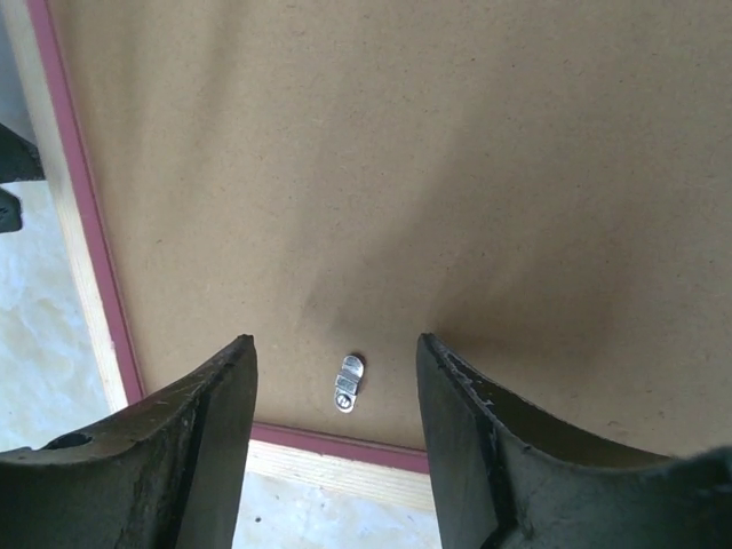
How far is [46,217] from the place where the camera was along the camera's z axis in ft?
0.755

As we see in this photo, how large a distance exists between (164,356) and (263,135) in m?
0.110

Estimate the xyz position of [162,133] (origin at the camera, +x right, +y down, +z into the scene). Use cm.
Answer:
(-7.5, -5.2, 17.9)

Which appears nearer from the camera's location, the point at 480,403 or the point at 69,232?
the point at 480,403

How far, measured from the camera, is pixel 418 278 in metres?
0.149

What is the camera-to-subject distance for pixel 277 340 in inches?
7.11

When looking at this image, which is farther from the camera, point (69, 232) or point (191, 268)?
point (69, 232)

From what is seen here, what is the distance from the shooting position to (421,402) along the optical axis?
14.7 cm

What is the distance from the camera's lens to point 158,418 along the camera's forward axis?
0.083 m

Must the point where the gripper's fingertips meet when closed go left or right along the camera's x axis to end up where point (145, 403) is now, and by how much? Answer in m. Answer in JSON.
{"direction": "left", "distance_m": 0.033}

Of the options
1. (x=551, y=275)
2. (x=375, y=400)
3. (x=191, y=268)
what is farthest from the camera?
(x=191, y=268)

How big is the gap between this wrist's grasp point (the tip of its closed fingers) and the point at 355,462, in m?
0.058

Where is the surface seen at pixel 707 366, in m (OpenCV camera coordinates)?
(0.085, 0.023, 0.125)

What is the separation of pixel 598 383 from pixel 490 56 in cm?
9.1

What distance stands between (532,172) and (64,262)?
21.7 cm

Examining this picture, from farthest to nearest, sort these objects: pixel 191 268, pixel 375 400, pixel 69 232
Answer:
pixel 69 232 → pixel 191 268 → pixel 375 400

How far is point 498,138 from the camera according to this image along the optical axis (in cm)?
12.8

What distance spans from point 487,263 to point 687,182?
5.0 cm

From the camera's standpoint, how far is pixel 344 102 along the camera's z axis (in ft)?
0.475

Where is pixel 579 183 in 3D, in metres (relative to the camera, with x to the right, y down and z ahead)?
(0.052, -0.022, 0.123)

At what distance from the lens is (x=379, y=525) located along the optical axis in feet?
0.628

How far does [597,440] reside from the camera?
0.078 metres

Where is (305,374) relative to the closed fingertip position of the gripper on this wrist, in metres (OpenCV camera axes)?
(-0.013, 0.015, 0.031)

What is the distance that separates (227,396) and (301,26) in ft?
0.351

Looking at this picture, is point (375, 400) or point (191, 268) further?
point (191, 268)

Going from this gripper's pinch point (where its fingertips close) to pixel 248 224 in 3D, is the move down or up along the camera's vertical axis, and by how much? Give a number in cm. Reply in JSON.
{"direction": "up", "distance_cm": 3.9}

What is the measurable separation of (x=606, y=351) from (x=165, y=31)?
0.563ft
